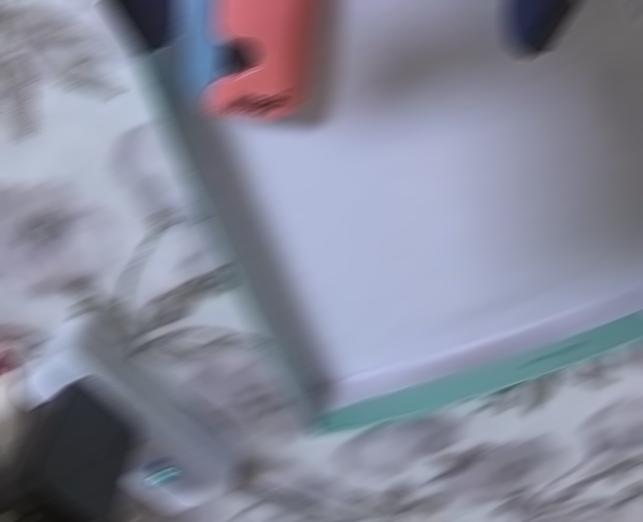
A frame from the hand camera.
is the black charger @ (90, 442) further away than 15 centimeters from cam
yes

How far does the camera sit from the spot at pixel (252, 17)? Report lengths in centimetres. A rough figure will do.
17

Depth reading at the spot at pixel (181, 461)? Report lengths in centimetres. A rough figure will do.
27

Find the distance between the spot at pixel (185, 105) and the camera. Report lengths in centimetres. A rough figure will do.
20

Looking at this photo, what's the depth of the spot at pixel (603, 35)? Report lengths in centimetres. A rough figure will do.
19

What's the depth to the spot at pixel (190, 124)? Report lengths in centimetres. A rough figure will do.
20

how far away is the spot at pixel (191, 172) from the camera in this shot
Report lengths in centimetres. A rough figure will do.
19

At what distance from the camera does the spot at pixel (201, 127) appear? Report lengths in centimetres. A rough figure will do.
21

